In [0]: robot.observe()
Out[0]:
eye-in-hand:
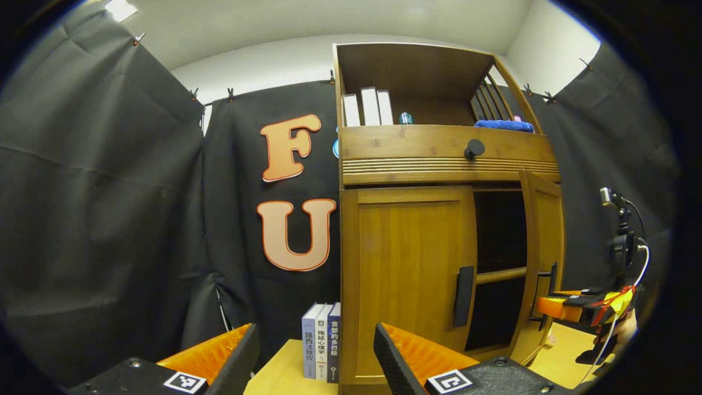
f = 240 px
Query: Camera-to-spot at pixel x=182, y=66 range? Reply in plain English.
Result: The spot at pixel x=182, y=66 has a depth from the camera of 193.7 cm.
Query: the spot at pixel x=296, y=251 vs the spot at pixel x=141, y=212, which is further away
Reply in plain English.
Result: Between the spot at pixel x=296, y=251 and the spot at pixel x=141, y=212, the object deeper in the scene is the spot at pixel x=296, y=251.
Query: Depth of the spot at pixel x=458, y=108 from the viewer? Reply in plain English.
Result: Looking through the camera, the spot at pixel x=458, y=108 is about 91.3 cm away.
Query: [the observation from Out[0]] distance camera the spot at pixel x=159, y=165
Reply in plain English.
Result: From where the picture was taken, the spot at pixel x=159, y=165 is about 64.4 cm away.
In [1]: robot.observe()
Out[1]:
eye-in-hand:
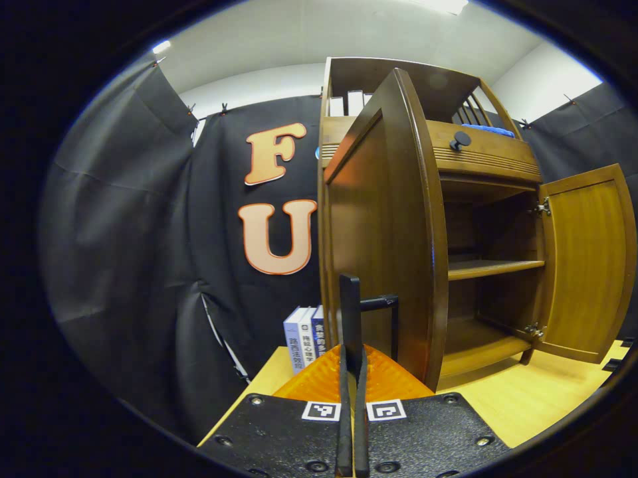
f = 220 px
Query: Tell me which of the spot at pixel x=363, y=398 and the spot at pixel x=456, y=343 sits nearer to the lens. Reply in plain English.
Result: Of the spot at pixel x=363, y=398 and the spot at pixel x=456, y=343, the one in front from the camera's view is the spot at pixel x=363, y=398.
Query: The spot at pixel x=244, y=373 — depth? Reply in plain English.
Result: From the lens, the spot at pixel x=244, y=373 is about 87.5 cm away.
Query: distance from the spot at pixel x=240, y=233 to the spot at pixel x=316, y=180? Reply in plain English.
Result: From the spot at pixel x=240, y=233 to the spot at pixel x=316, y=180 it is 41.4 cm.
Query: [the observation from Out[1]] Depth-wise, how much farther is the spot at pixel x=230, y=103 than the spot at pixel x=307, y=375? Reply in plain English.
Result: From the camera, the spot at pixel x=230, y=103 is more distant than the spot at pixel x=307, y=375 by 95.2 cm.
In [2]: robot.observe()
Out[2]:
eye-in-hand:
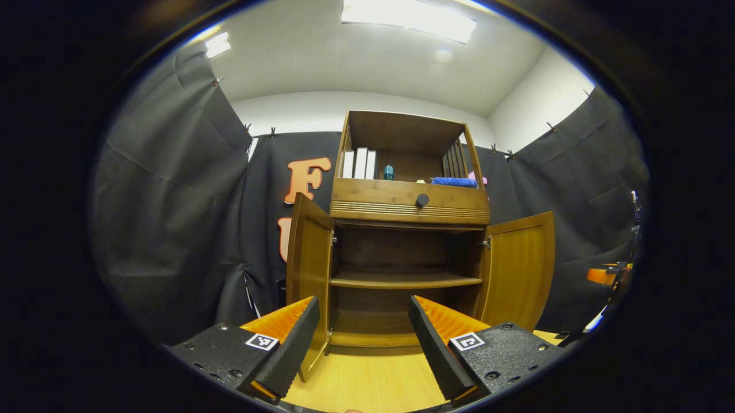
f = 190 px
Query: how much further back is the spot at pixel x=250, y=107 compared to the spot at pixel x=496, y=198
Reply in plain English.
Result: Relative to the spot at pixel x=496, y=198, the spot at pixel x=250, y=107 is further back by 87.2 cm.
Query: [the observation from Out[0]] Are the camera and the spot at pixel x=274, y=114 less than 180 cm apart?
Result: Yes
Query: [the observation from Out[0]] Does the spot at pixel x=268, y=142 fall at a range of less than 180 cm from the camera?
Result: Yes
